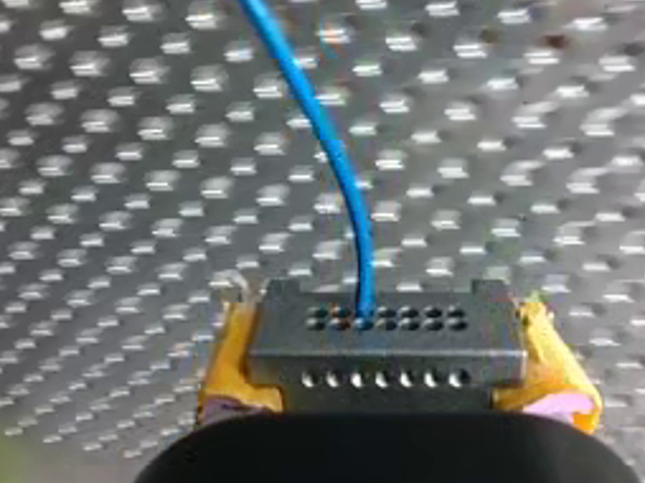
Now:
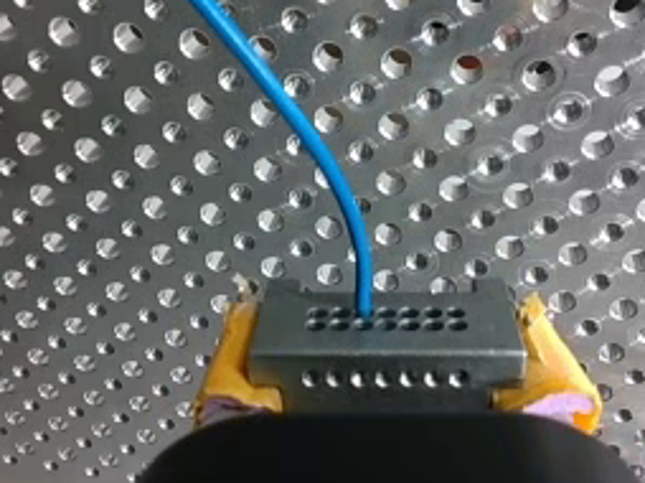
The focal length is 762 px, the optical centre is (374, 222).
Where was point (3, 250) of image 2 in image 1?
[64, 227]
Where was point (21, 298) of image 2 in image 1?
[79, 276]
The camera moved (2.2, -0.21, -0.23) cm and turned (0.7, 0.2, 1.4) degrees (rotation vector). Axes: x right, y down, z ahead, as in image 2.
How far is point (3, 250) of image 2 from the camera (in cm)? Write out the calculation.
In image 1: (64, 227)
Lens distortion: small
Without the rotation = (64, 227) rotated by (-0.7, -0.2, -1.4) degrees = (61, 244)
Parallax in x = 61 - 3 = 58 px
Pixels from centre = 61 - 374 = -313 px
Depth = (focal length × move right - pixels from centre × move ahead) / parallax = (762 × 2.2 - (-313) × (-0.23)) / 58 = (1676.4 - 71.99) / 58 = 1604.41 / 58 = 27.7 cm
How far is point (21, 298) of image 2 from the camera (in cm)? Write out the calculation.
In image 1: (79, 276)
Lens distortion: small
Without the rotation = (79, 276) rotated by (-0.7, -0.2, -1.4) degrees = (77, 293)
Parallax in x = 77 - 21 = 56 px
Pixels from centre = 77 - 374 = -297 px
Depth = (focal length × move right - pixels from centre × move ahead) / parallax = (762 × 2.2 - (-297) × (-0.23)) / 56 = (1676.4 - 68.31) / 56 = 1608.09 / 56 = 28.7 cm
